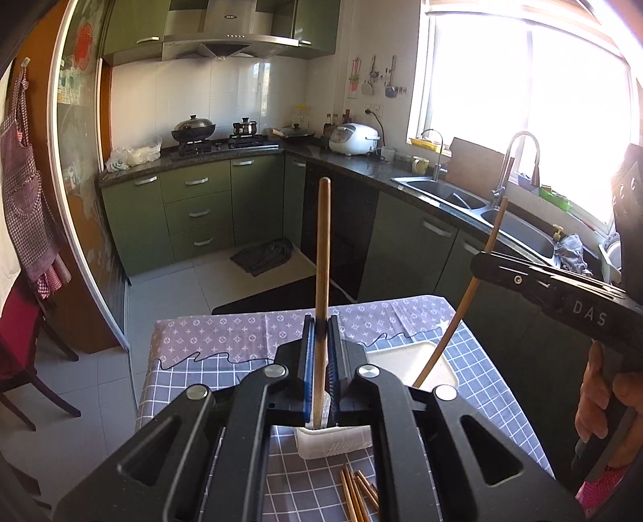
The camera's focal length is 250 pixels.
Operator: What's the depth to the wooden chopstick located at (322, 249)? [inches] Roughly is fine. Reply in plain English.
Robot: Looking through the camera, the wooden chopstick located at (322, 249) is about 5 inches away.
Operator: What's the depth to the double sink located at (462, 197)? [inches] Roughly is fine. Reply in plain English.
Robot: The double sink located at (462, 197) sits 40 inches from the camera.
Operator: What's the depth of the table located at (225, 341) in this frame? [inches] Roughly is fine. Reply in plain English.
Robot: The z-distance from the camera to the table located at (225, 341) is 15 inches.
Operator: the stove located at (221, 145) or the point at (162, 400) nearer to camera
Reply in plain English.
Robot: Of the stove located at (221, 145) and the point at (162, 400), the camera is closer to the point at (162, 400).
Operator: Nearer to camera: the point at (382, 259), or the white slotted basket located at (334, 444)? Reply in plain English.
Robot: Weighing the point at (382, 259) against the white slotted basket located at (334, 444) for camera distance, the nearer is the white slotted basket located at (334, 444).
